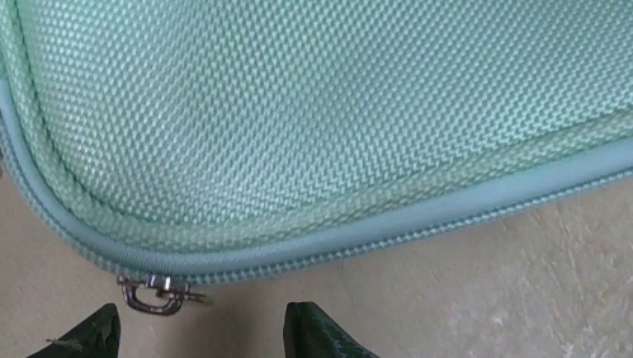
Along the viewing direction, how far away is the point at (571, 319)? Report lengths in meters. Reply in plain English.

In this image, the depth of the point at (571, 319) is roughly 0.190 m.

Is the point at (202, 131) more distant from the camera than 0.06 m?

Yes

Estimate the distance from the camera to the point at (140, 112). Report lengths in meters. Reply in plain English.

The distance between the lens and the point at (140, 112) is 0.099 m.

What's farther from the viewpoint: the point at (619, 253) or the point at (390, 98)? Reply in plain English.

Between the point at (619, 253) and the point at (390, 98), the greater distance from the camera belongs to the point at (619, 253).

I'm wondering how far the point at (202, 131) is from the point at (140, 112). Report lengths in meters. Reply in plain English.

The 3D distance between the point at (140, 112) and the point at (202, 131) comes to 0.012 m.

depth of the point at (81, 234)
Report lengths in meters. Reply in plain English.

The point at (81, 234) lies at roughly 0.091 m from the camera.

